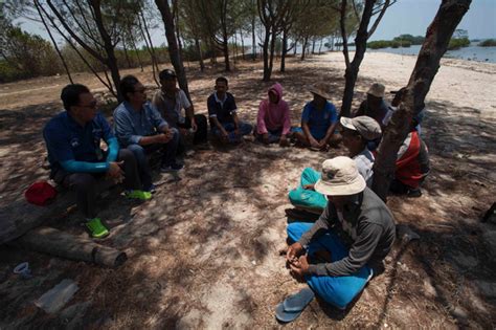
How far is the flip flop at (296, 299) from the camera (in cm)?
199.9
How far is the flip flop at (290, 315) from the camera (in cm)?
193.5
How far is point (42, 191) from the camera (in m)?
2.80
